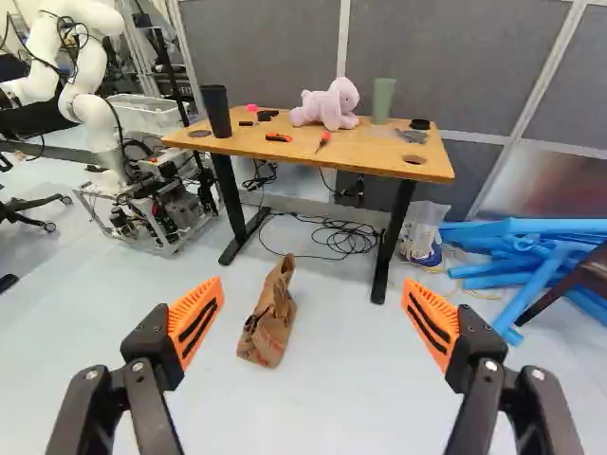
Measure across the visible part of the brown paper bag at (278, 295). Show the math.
Physical span: about 44.6 cm
Endpoints: (256, 362), (292, 255)
Span in the image = sqrt((292 - 256)^2 + (362 - 255)^2) = 113 px
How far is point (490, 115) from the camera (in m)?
1.049
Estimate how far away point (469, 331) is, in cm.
11.9
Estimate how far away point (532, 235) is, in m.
0.981
